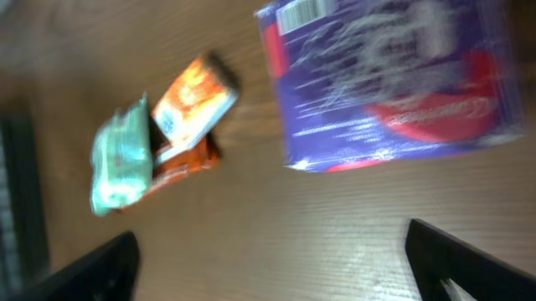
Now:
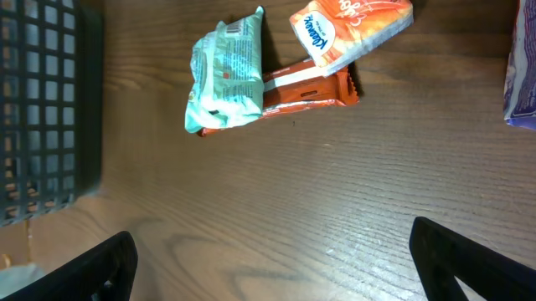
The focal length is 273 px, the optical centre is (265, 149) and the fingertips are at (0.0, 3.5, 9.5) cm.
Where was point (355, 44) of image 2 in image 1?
[196, 126]
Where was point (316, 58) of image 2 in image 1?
[172, 141]
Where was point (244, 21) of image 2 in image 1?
[130, 114]
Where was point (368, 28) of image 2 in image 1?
[199, 113]
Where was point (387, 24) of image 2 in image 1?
[213, 107]
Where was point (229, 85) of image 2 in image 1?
[119, 172]
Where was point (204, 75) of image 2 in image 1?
[100, 167]
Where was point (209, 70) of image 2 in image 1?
[104, 162]
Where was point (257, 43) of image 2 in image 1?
[143, 128]
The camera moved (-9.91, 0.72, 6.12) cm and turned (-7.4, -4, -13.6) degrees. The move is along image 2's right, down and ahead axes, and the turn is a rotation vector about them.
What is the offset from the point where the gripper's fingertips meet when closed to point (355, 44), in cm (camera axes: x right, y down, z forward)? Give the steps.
Same point in image 1: (196, 126)
Lens distortion: small
With the camera's turn undone = (196, 126) rotated by (7.4, 4, 13.6) degrees = (226, 77)
Shift in x = 226 - 355 = -129 px
Pixels from centre = 226 - 265 = -39 px
Depth = (focal length × move right - pixels from centre × move ahead) / shift = (273 × (-9.91) - (-39) × 6.12) / (-129) = (-2705.43 - (-238.68)) / (-129) = -2466.75 / (-129) = 19.1 cm
Right of the camera = (x - centre x) × depth / focal length = (355 - 265) × 19.1 / 273 = 6.3 cm
Down from the camera = (y - centre y) × depth / focal length = (44 - 149) × 19.1 / 273 = -7.3 cm
From the fingertips = (right, down, depth) - fingertips = (6.3, -7.3, 19.1) - (0.0, 3.5, 9.5) = (6.3, -10.8, 9.6) cm
Is that point where the fingertips would close? no
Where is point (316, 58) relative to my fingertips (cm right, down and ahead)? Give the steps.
Same point in image 1: (172, 141)
Lens distortion: small
With the camera's turn undone = (172, 141) rotated by (7.4, 4, 13.6) degrees = (200, 87)
Shift in x = 200 - 316 = -116 px
Pixels from centre = 200 - 265 = -65 px
Depth = (focal length × move right - pixels from centre × move ahead) / shift = (273 × (-9.91) - (-65) × 6.12) / (-116) = (-2705.43 - (-397.8)) / (-116) = -2307.63 / (-116) = 19.9 cm
Right of the camera = (x - centre x) × depth / focal length = (316 - 265) × 19.9 / 273 = 3.7 cm
Down from the camera = (y - centre y) × depth / focal length = (58 - 149) × 19.9 / 273 = -6.6 cm
From the fingertips = (right, down, depth) - fingertips = (3.7, -6.6, 19.9) - (0.0, 3.5, 9.5) = (3.7, -10.1, 10.4) cm
Is that point where the fingertips would close? no
